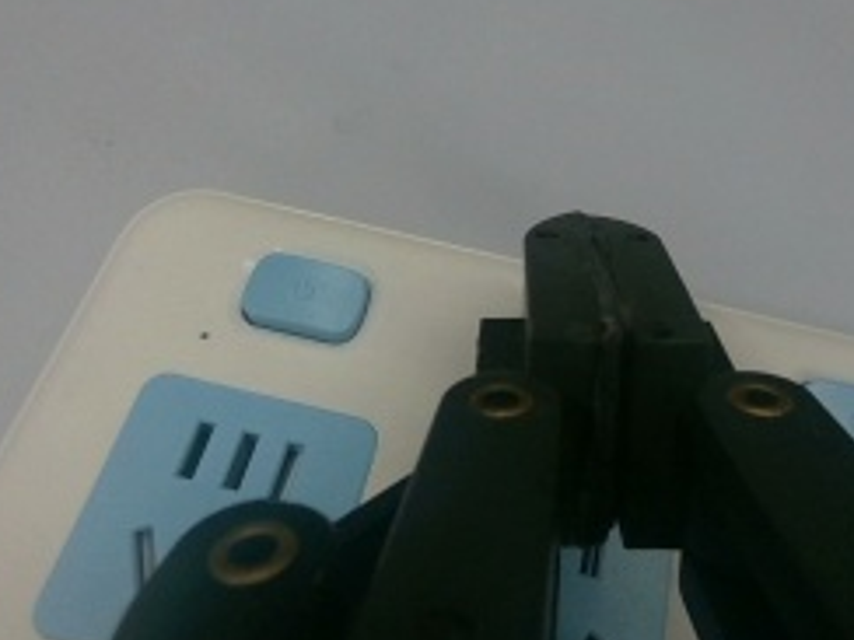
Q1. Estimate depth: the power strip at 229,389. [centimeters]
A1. 10.7

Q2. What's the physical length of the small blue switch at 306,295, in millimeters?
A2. 18

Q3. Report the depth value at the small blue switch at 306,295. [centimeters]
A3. 11.4

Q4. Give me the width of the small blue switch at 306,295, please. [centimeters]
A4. 1.1

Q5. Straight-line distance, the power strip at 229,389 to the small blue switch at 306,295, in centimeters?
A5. 1.7

